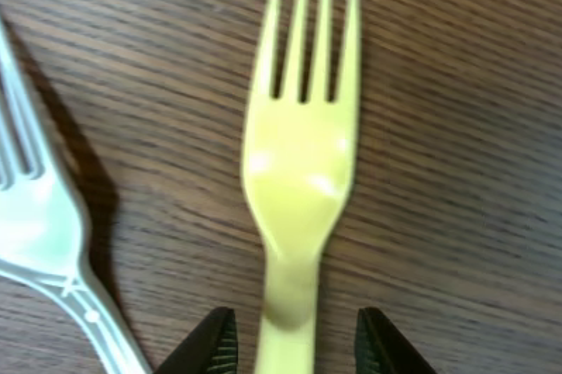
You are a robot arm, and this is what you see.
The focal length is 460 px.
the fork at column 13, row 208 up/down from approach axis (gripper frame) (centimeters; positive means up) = 2
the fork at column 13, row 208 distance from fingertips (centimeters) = 7
